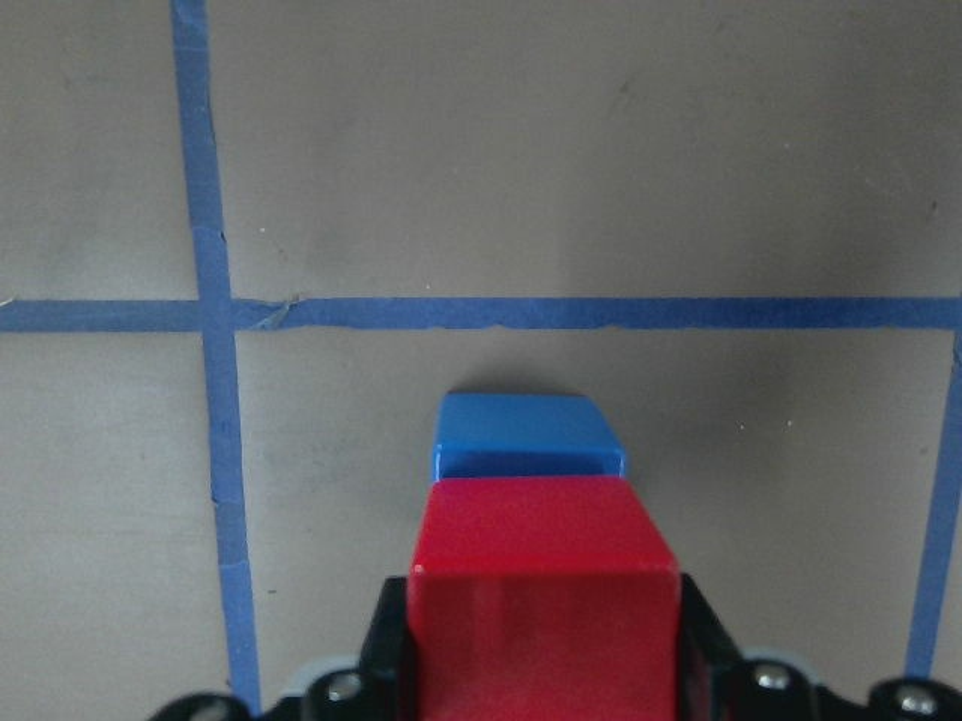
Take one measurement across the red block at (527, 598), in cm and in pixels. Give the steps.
Physical size ≈ 5.2 cm
Opposite edges: (408, 598), (678, 598)
Size in the image = 678 − 408 = 270 px
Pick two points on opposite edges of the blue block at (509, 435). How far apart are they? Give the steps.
Physical size ≈ 4.7 cm
Opposite edges: (437, 437), (612, 433)
Size in the image = √((612 − 437)² + (437 − 433)²) = 175 px
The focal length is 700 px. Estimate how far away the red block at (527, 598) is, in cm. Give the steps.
Distance = focal length × physical size ÷ size in the image = 700 × 5.2 ÷ 270 = 13.5 cm
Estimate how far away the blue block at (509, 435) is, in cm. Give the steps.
Distance = focal length × physical size ÷ size in the image = 700 × 4.7 ÷ 175 = 18.8 cm
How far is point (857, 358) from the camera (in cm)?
22.1
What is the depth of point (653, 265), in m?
0.214
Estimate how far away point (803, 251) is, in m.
0.214
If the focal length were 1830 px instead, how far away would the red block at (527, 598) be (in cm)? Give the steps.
Distance = focal length × physical size ÷ size in the image = 1830 × 5.2 ÷ 270 = 35.2 cm
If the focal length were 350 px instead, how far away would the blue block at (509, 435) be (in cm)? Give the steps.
Distance = focal length × physical size ÷ size in the image = 350 × 4.7 ÷ 175 = 9.4 cm
